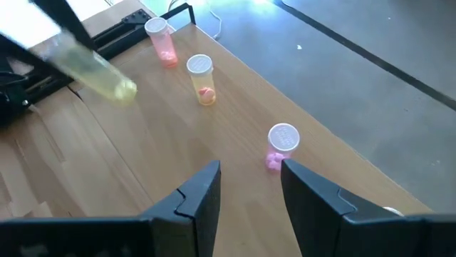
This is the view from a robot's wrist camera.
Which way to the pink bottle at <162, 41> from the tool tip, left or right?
left

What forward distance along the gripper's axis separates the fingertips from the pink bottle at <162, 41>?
approx. 21.3 cm

